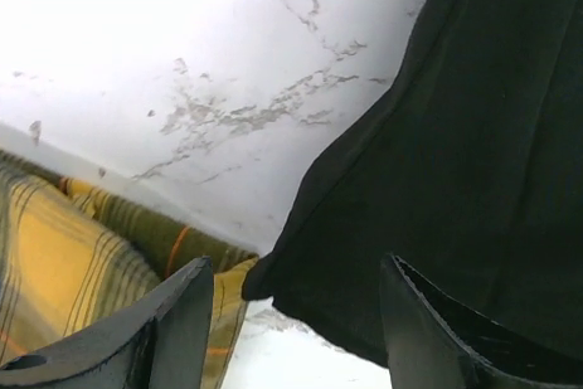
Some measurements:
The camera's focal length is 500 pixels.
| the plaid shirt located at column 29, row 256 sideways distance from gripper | 4.4 in left. |
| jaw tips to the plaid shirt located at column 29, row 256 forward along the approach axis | 1.4 in. |
